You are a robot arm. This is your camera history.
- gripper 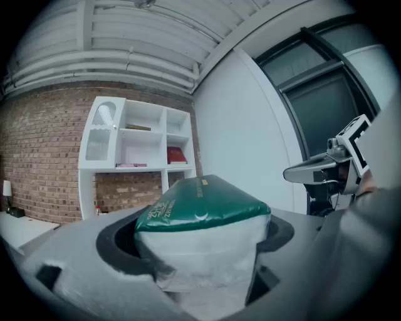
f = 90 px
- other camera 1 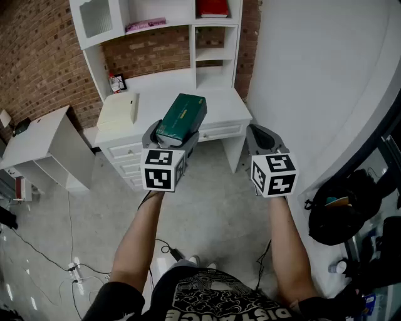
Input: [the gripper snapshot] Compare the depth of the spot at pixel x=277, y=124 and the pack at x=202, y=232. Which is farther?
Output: The spot at pixel x=277, y=124, it's more distant.
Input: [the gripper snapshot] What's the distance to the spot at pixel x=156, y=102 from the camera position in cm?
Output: Around 119.0 centimetres.
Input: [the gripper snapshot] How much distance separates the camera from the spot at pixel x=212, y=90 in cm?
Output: About 123.2 centimetres.
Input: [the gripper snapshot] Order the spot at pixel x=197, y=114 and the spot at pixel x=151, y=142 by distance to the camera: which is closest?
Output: Pretty sure it's the spot at pixel x=151, y=142.
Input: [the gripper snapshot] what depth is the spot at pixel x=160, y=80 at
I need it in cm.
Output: The camera is 110.8 centimetres from the spot at pixel x=160, y=80.
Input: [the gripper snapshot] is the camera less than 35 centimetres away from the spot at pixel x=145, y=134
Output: no
